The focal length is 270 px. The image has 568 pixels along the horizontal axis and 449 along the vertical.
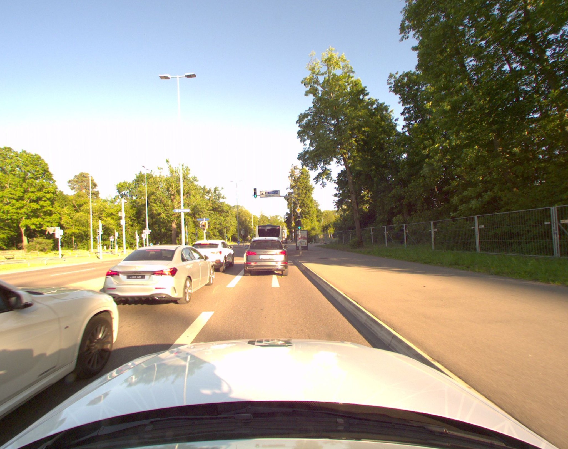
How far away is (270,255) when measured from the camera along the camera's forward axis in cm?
1055

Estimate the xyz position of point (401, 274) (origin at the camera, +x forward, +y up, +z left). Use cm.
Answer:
(928, -167, -394)

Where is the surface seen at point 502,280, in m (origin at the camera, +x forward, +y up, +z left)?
(7.39, -1.47, -5.68)

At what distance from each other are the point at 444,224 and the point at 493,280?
10.8 m

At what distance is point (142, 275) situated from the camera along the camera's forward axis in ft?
18.8

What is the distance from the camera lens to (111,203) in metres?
73.1

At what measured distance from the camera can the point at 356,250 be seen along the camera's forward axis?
74.9 ft

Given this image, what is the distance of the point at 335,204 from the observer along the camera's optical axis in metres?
41.5

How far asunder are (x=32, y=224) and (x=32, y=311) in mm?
68385

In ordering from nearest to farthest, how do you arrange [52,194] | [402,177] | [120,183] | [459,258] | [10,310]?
[10,310] < [459,258] < [402,177] < [52,194] < [120,183]

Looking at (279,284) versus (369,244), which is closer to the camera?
(279,284)

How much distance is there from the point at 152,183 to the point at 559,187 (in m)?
71.3

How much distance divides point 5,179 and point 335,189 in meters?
60.6

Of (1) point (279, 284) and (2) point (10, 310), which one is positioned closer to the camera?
(2) point (10, 310)

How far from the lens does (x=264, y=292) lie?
7.67 meters

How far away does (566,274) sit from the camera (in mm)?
7320

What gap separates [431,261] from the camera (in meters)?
12.2

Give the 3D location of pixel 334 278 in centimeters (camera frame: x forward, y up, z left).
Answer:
(912, -179, -169)

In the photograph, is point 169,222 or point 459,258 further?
point 169,222

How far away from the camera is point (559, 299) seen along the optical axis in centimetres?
531

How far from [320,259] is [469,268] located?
27.2ft

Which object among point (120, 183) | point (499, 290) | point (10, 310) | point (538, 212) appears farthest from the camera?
point (120, 183)

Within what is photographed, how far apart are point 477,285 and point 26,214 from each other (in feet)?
249
